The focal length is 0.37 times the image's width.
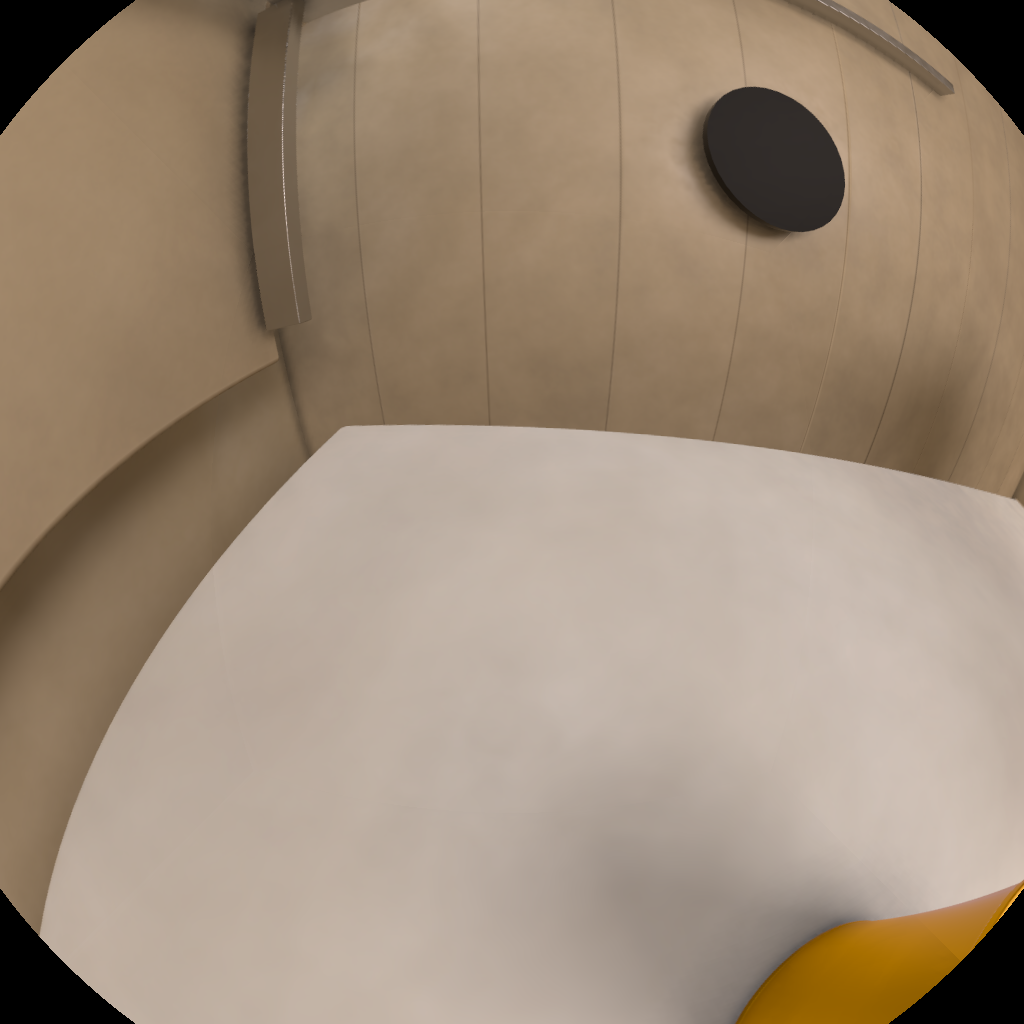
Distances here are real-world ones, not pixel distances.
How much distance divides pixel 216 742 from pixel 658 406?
994 millimetres

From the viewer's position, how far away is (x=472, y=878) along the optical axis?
0.091m

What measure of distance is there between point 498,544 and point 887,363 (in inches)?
49.14

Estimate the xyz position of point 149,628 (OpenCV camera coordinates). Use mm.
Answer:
(-738, 237, 505)

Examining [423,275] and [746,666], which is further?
[423,275]

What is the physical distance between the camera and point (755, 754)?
120mm

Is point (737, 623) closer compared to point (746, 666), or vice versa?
point (746, 666)

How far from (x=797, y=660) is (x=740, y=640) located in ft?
0.122

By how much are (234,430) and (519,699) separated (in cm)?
96.0

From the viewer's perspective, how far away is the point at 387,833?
0.103 m

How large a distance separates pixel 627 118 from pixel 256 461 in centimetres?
121.9

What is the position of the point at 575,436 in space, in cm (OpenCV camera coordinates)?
(6.0, -7.1, 35.4)

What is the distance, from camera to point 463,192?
0.628 metres

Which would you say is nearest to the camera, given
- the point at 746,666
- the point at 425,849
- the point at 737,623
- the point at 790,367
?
the point at 425,849

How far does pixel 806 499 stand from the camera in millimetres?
270

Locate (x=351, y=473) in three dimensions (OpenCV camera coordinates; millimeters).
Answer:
(-138, -33, 309)

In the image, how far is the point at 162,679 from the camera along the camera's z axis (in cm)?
14.0

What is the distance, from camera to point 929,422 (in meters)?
0.706

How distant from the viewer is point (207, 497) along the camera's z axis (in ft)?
2.262

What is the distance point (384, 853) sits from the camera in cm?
9.6

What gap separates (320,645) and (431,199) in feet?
2.952

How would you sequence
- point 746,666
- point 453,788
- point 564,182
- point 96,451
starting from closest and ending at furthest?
point 453,788
point 746,666
point 96,451
point 564,182

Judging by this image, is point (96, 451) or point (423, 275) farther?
point (423, 275)
